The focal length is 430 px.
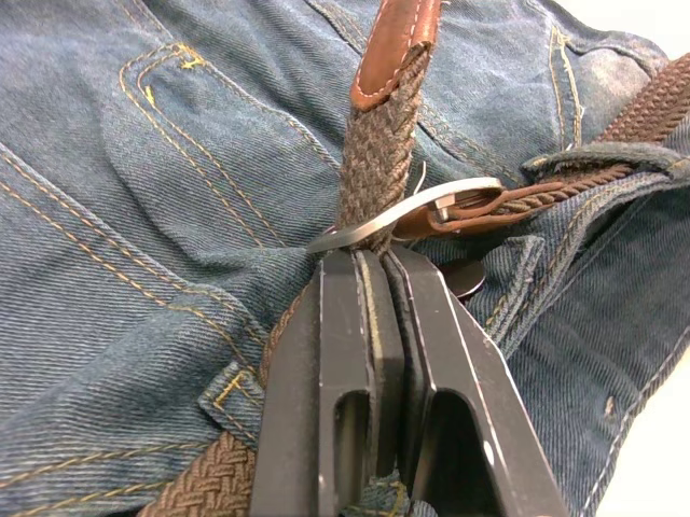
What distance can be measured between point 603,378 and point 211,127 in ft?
0.49

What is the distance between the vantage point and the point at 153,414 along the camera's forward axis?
0.283 ft

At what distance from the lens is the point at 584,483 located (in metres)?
0.11

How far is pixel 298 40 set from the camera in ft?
0.63

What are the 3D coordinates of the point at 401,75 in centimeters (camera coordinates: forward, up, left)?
(9.1, 3.9, -1.3)

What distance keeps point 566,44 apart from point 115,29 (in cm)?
25.6

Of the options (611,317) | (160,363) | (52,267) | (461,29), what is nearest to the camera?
(160,363)

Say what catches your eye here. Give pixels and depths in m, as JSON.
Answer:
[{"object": "silvery buckle", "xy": [430, 203], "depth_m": 0.093}, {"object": "braided belt", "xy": [375, 162], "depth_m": 0.092}]

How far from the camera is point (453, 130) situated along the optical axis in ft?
0.59

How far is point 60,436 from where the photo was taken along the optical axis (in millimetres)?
79

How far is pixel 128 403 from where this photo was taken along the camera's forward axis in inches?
3.36

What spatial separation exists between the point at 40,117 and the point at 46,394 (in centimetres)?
9.8

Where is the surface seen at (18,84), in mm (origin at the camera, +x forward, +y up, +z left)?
(144, 59, 110)

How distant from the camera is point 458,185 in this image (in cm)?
9.6

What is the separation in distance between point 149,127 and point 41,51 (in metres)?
0.06

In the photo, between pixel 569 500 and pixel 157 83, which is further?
pixel 157 83

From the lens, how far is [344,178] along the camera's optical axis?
102 mm

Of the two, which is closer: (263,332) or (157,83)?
(263,332)
